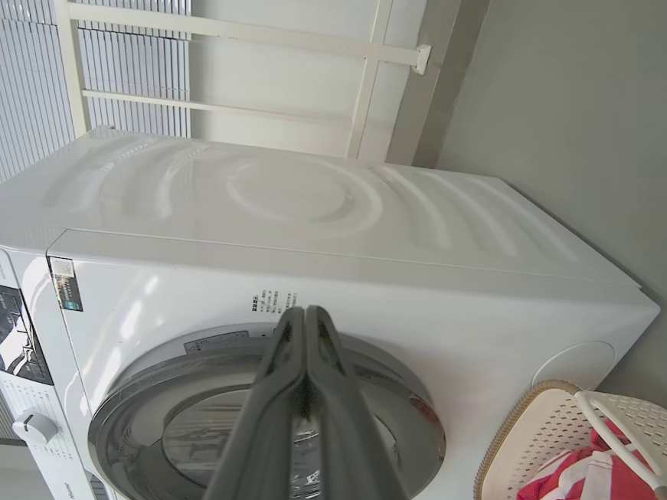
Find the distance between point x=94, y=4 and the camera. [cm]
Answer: Roughly 100.7 cm
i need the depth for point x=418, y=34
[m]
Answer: Roughly 1.173 m
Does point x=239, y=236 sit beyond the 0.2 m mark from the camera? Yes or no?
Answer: Yes
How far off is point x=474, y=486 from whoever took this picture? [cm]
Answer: Roughly 60.5 cm
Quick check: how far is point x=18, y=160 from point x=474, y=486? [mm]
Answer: Roughly 1585 mm
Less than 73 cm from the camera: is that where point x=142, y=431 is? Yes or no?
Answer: Yes
